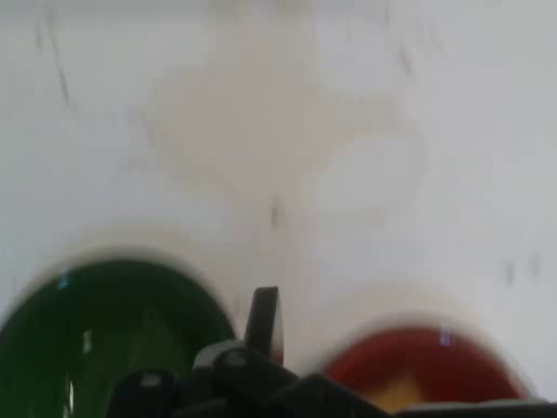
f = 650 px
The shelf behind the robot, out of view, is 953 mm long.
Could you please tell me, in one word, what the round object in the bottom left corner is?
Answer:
Bowl
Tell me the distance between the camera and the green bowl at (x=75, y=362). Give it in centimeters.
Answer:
43.7cm.
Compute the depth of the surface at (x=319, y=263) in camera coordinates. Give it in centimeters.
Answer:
45.8cm.
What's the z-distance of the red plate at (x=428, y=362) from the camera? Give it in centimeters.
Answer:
43.6cm.
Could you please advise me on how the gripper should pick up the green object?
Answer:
Please grasp it gently by its rim and keep it level as you lift.
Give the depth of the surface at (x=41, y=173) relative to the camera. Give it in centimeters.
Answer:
47.7cm.
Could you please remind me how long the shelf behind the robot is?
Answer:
953 mm long
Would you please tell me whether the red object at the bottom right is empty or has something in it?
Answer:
It has something yellowish in it.
